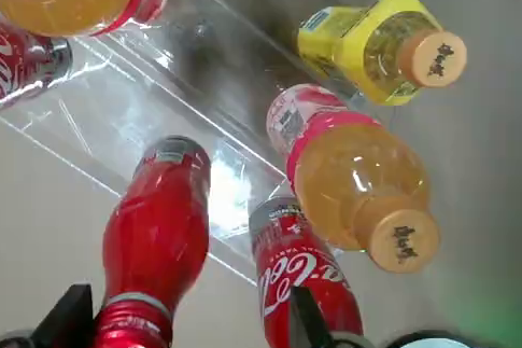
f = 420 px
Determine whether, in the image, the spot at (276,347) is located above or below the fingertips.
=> below
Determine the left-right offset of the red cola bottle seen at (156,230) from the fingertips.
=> 0.7 inches left
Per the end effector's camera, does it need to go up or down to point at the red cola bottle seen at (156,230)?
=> up
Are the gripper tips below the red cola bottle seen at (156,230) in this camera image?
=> yes
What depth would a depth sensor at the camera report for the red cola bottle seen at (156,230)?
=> around 7.0 inches
